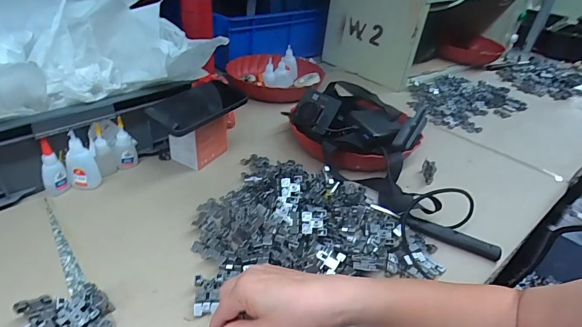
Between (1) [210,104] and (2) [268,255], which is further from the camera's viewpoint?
(1) [210,104]

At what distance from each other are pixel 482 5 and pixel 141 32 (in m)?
1.01

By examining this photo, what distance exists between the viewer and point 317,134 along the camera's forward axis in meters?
0.64

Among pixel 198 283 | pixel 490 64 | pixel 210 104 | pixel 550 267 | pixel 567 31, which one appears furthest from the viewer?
pixel 567 31

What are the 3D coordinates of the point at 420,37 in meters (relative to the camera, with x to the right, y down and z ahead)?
(0.346, -0.339, 1.005)

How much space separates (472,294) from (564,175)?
51.1 cm

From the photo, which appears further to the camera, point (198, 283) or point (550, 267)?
point (550, 267)

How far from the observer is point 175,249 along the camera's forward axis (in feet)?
1.46

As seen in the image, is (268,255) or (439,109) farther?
(439,109)

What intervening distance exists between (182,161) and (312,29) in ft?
2.47

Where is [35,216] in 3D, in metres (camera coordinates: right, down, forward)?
(-0.362, 0.075, 0.471)

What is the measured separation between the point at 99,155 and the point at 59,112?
3.46 inches

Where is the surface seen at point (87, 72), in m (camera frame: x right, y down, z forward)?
(-0.299, -0.133, 0.506)

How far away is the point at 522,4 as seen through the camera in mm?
1364

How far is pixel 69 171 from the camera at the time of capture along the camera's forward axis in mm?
513

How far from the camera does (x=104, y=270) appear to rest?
0.40 meters

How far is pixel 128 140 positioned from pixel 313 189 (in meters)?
0.31

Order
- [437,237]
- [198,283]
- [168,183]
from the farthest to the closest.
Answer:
[168,183] > [437,237] > [198,283]

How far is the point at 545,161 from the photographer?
75.3cm

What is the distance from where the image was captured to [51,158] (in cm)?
48.9

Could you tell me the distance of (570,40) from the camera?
1.45 meters

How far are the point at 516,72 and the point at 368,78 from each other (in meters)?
0.52

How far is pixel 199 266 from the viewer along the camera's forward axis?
424mm
